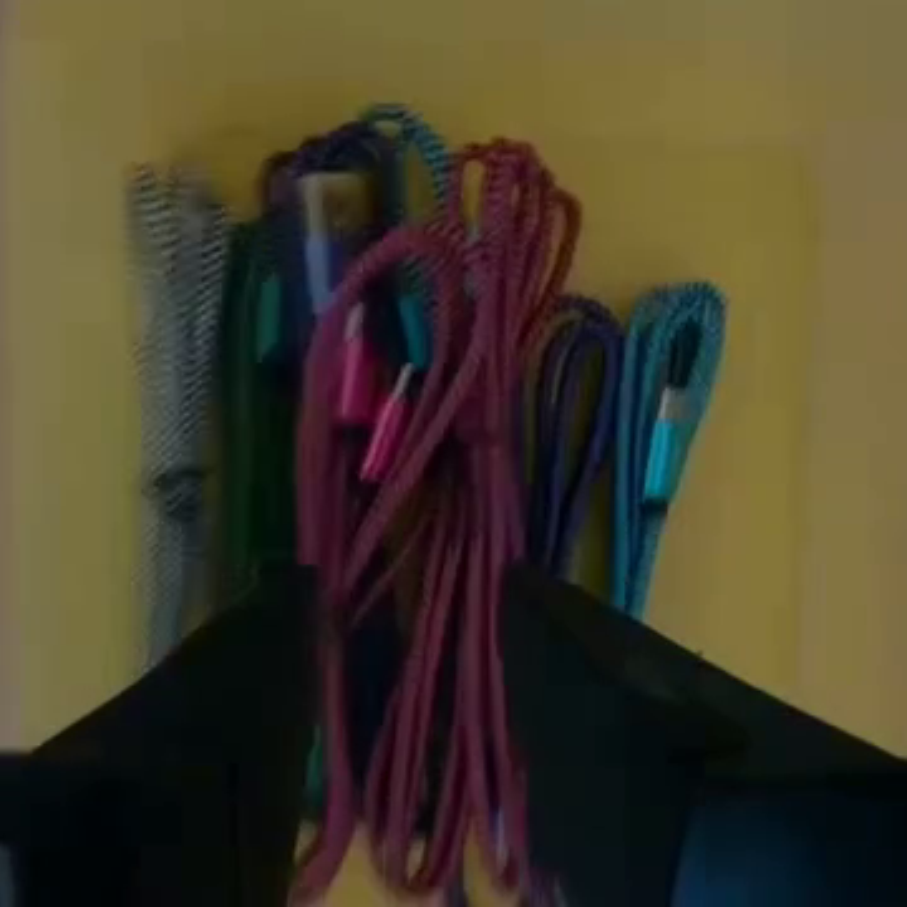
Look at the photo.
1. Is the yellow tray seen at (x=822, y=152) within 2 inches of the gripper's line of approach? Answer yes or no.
no
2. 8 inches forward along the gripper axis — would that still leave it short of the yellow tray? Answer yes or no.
no
